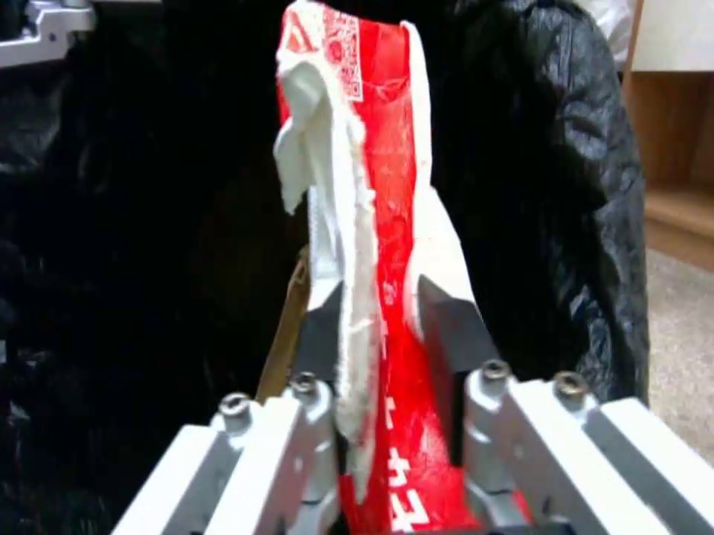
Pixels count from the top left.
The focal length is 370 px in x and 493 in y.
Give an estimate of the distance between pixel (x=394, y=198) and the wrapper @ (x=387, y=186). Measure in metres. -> 0.004 metres
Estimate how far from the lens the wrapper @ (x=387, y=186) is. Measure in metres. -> 0.140 metres
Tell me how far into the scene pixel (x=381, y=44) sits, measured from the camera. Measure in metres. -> 0.146 metres
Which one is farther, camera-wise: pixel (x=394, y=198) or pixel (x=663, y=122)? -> pixel (x=663, y=122)
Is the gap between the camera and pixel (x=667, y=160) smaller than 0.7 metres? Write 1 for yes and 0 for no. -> 0
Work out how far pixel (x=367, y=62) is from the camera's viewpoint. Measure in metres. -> 0.142 metres
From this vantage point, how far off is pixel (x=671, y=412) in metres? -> 0.446 metres
